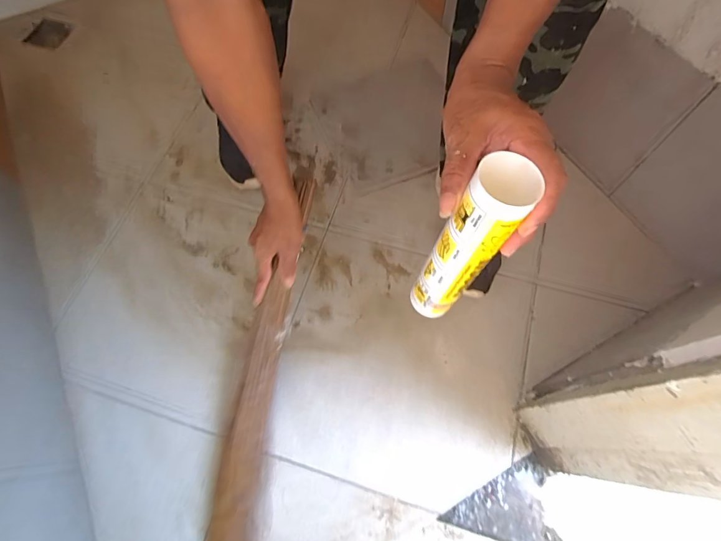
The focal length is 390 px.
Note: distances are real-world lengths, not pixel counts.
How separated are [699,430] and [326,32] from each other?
127.7cm

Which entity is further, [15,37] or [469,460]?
[15,37]

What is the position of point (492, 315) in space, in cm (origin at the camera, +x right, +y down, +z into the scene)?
(24.5, 8.4, 71.9)

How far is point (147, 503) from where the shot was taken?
61.4 centimetres

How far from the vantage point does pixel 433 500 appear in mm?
592

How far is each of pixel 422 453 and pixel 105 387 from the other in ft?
1.81

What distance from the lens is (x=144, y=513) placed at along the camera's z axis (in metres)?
0.60

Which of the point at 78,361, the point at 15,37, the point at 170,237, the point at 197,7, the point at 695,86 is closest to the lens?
the point at 197,7

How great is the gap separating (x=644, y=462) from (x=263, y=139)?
0.55 metres

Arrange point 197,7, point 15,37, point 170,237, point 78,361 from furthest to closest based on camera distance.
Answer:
point 15,37, point 170,237, point 78,361, point 197,7

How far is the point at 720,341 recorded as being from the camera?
12.21 inches

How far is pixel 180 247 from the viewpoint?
797mm

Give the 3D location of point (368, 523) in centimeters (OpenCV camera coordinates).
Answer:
(1.2, 38.6, 59.0)

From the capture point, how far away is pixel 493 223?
0.931 ft

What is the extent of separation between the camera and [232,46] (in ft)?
1.28

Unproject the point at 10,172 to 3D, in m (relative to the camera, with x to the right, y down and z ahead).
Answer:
(-0.793, -0.222, 0.874)

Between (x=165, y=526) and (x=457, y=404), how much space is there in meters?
0.50

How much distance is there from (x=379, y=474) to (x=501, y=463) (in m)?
0.20

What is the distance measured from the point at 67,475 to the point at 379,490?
48.9 cm

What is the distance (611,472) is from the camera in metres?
0.47

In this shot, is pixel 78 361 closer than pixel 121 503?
No

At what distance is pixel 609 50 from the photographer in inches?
26.09

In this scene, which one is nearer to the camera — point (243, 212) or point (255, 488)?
point (255, 488)
